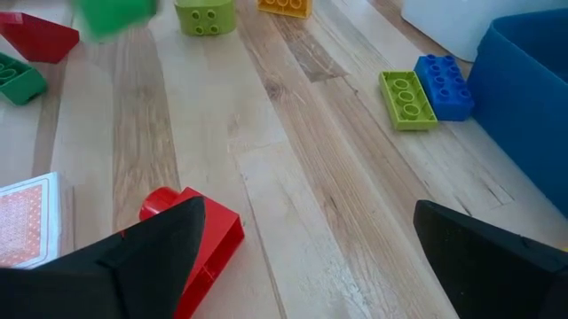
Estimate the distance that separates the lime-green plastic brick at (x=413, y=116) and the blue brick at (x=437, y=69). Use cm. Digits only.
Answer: 6.1
